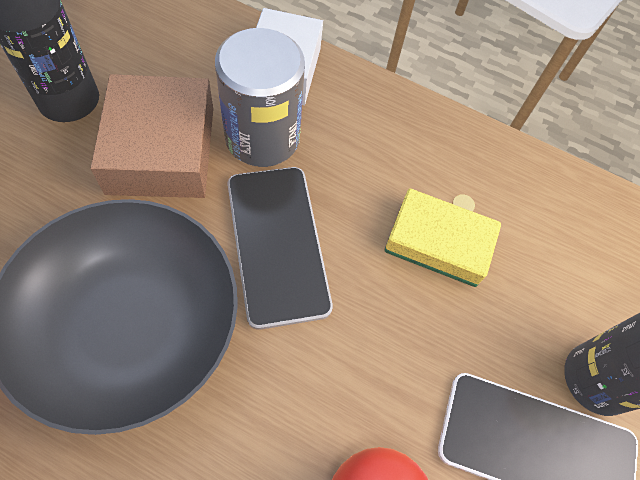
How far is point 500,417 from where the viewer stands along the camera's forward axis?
0.445 m

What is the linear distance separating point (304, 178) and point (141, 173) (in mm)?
147

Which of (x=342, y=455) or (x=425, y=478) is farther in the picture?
(x=342, y=455)

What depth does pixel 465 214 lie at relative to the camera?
0.501 metres

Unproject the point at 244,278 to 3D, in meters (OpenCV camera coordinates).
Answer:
(-0.065, 0.033, 0.481)

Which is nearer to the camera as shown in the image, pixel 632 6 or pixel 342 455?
pixel 342 455

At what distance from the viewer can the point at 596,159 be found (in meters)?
1.551

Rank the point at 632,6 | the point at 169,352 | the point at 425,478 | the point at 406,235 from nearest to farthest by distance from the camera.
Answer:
1. the point at 425,478
2. the point at 169,352
3. the point at 406,235
4. the point at 632,6

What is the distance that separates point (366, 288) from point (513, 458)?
17.8cm

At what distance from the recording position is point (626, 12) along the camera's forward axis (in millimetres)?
1820

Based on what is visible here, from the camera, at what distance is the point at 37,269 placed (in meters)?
0.455

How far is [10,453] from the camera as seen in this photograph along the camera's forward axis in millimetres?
415

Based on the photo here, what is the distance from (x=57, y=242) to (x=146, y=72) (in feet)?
0.706

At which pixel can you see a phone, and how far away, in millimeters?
(529, 437), 440 millimeters

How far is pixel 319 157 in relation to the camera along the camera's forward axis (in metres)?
0.550

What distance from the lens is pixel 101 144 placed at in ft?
1.589

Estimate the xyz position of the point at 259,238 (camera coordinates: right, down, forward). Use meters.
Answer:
(-0.054, -0.001, 0.498)

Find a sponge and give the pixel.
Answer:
(443, 238)

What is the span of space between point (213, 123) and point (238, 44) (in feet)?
0.375
